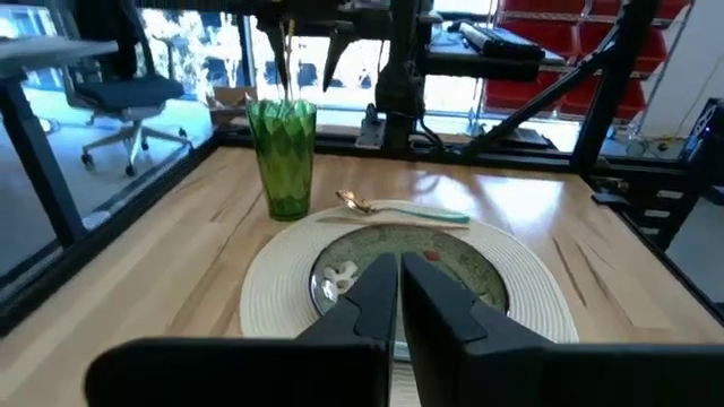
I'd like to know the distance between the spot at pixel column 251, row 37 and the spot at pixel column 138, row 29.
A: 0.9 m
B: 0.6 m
A
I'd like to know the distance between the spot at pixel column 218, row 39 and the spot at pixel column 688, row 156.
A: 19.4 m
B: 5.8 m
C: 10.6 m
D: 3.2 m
D
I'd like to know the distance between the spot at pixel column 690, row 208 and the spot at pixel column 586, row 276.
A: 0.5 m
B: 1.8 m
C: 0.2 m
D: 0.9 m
A
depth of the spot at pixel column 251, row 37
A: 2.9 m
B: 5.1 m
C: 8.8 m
A
